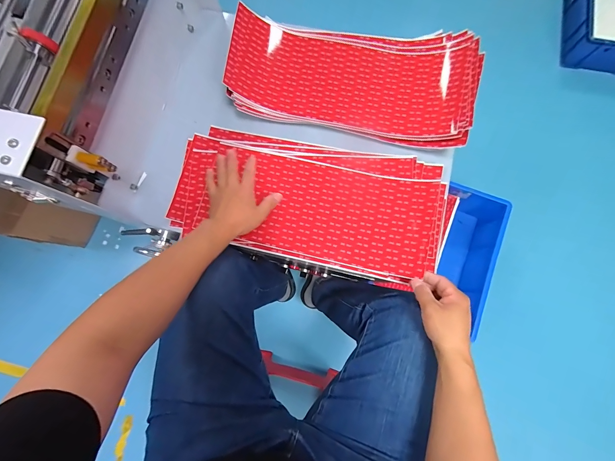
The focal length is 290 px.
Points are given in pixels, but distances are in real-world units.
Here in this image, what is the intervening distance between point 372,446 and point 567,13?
177.5cm

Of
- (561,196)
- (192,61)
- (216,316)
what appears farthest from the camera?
(561,196)

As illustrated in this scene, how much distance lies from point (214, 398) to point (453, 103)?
619 millimetres

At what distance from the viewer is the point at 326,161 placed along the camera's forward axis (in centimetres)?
55.9

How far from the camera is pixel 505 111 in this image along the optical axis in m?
1.473

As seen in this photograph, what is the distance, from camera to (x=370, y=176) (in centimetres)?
54.7

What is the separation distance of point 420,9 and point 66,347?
6.355 feet

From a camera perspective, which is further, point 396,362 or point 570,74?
point 570,74

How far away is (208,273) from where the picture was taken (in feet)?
1.531

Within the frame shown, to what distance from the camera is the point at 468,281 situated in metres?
1.030

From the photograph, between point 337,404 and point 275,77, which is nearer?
point 337,404

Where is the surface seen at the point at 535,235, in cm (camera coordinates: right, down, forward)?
(152.0, 3.5, 192.0)

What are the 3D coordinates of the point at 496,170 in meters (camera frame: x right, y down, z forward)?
(0.999, -0.318, 1.520)

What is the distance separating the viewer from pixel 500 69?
145.2 cm

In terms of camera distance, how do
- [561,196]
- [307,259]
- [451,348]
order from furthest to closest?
[561,196], [307,259], [451,348]

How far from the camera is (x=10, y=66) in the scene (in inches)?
16.04

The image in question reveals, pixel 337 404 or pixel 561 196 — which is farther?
pixel 561 196

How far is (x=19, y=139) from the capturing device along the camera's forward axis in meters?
0.306

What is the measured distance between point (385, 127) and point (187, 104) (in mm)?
450

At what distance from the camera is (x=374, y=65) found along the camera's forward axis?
569mm

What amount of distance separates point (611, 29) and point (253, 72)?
165.3cm

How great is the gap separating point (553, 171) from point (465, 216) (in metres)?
0.919

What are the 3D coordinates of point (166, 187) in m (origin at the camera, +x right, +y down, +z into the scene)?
(-0.333, -0.101, 0.680)
